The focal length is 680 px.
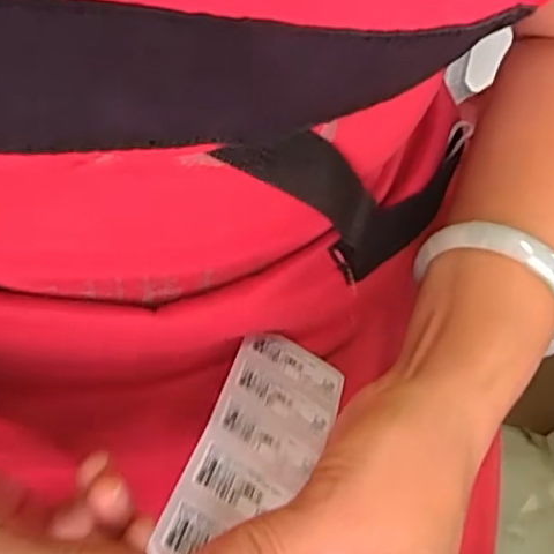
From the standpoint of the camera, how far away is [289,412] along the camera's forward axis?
11.02 inches

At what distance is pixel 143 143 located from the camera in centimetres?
20.8

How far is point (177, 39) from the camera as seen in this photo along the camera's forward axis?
18.9 cm

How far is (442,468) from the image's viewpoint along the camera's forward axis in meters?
0.224

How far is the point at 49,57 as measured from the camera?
180 millimetres

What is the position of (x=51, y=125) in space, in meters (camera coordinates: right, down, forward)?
(-0.064, -0.042, 0.191)

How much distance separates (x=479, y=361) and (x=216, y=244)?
0.108 metres

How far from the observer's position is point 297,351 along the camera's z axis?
31.2 centimetres

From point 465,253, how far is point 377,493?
0.114 meters

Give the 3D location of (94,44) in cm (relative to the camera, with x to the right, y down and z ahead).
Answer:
(-4.9, -6.1, 18.2)

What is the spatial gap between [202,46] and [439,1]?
0.230ft

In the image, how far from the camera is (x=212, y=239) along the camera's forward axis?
0.269 meters

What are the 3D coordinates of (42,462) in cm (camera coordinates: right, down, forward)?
(-11.0, 8.7, 30.7)

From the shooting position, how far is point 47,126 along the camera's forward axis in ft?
0.624

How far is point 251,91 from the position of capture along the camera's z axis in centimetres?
20.8
